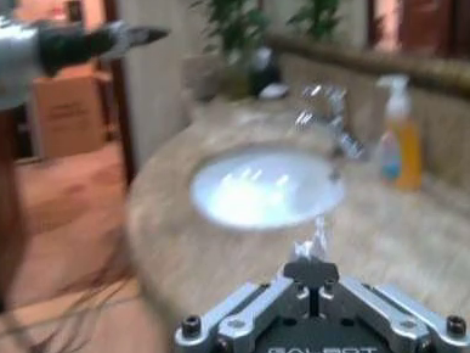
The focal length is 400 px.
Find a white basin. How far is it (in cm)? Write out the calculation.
Pixel: (267, 185)
Edge pixels: (191, 189), (343, 189)
Apparent size = 343 - 191 = 152 px
Actual size ≈ 33.4 cm
Depth = focal length · actual size / apparent size = 400 · 33.4 / 152 = 87.9 cm
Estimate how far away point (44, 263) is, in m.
2.292
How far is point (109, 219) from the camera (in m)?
2.728
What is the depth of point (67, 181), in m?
3.401
